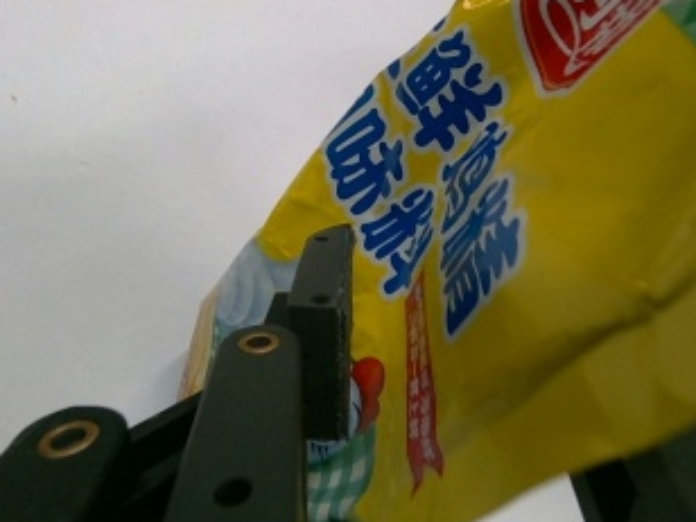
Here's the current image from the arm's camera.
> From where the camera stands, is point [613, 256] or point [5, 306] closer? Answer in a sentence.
Pretty sure it's point [613, 256].
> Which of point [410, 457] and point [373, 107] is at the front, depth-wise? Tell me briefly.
Looks like point [410, 457].
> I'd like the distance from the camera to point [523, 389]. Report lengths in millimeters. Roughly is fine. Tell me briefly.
Approximately 61 mm.
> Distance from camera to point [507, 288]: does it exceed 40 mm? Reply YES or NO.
YES.
